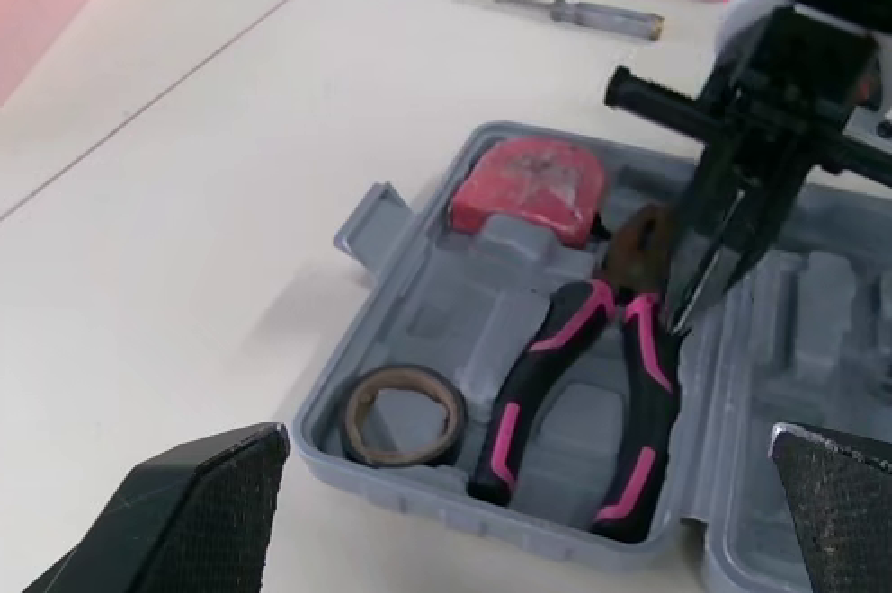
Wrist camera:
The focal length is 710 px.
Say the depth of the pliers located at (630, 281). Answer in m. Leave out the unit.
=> 0.269
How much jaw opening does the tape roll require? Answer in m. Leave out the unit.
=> 0.041
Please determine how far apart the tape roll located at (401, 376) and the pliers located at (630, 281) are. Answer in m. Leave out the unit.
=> 0.095
